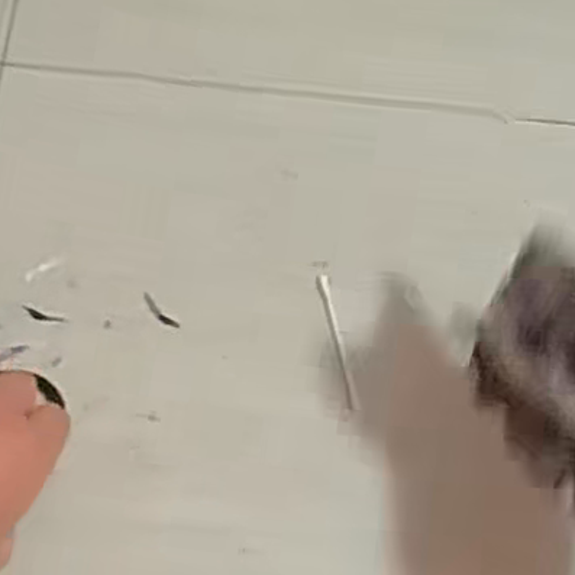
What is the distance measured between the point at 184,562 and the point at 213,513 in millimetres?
29

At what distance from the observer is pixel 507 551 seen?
1.620 ft

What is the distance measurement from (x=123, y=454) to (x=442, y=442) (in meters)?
0.16

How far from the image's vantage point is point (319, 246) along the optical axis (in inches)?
20.36

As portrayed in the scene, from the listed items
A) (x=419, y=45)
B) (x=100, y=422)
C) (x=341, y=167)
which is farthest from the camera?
(x=419, y=45)

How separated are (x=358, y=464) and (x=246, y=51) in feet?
1.12

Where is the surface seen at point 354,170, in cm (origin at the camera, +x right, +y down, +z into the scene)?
(3.6, -6.3, 53.0)

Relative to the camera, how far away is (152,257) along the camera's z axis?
51.3 centimetres

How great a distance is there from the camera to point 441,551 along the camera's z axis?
49.2cm

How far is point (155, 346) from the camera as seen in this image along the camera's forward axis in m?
0.50

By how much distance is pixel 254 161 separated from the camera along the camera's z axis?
21.05 inches

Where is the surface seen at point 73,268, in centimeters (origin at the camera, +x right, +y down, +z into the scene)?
(-11.2, -1.0, 50.9)

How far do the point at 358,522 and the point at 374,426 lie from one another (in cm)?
4.9

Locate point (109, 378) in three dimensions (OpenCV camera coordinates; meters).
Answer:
(-0.089, 0.046, 0.487)

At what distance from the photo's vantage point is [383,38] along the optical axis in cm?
68.7

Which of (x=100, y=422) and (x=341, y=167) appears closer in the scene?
(x=100, y=422)

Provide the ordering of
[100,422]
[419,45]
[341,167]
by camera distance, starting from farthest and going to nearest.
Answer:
[419,45], [341,167], [100,422]

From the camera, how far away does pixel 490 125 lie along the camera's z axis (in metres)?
0.53

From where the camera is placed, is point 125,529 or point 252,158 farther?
point 252,158

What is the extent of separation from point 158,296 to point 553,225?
0.667ft

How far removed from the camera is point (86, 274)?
50.8cm

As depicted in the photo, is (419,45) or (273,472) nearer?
(273,472)
